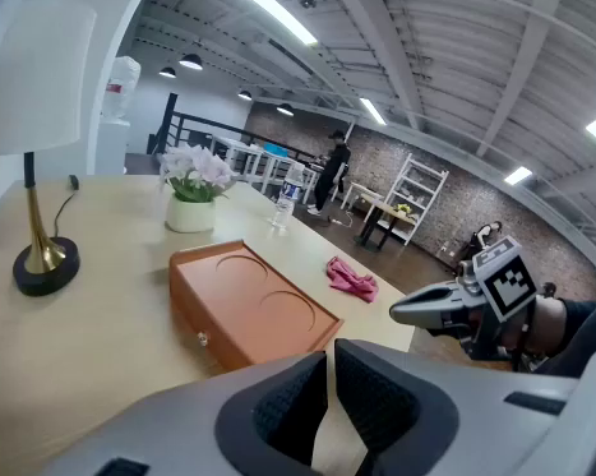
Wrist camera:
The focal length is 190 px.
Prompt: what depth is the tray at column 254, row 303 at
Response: 0.3 m.

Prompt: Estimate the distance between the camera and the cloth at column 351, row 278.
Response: 0.5 m.

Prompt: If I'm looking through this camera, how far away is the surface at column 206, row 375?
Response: 0.2 m.

